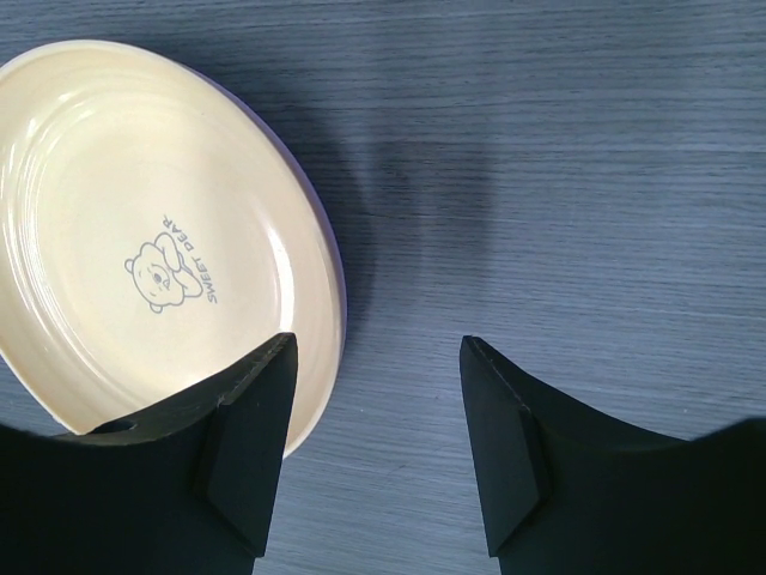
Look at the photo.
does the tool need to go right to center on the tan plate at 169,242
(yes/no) no
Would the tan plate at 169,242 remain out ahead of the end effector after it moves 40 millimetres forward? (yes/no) yes
